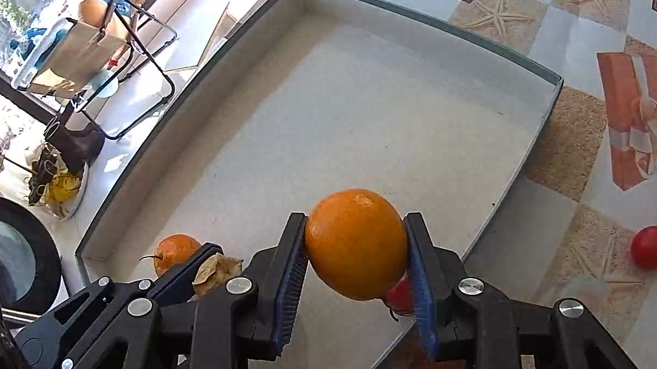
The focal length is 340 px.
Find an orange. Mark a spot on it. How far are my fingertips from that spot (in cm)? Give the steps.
Where the fingertips would meet: at (359, 228), depth ≈ 12.9 cm
Orange: at (353, 234), depth ≈ 9.8 cm
Ahead = object depth - fingertip depth = 9.8 - 12.9 = -3.1 cm
Right of the fingertips ≈ -0.2 cm
Down from the fingertips ≈ -0.7 cm
Total distance = √(ahead² + right² + down²) = √((-3.1)² + (-0.2)² + (-0.7)²) = 3.2 cm
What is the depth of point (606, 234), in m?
0.131
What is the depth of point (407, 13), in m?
0.191
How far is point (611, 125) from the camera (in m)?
0.153
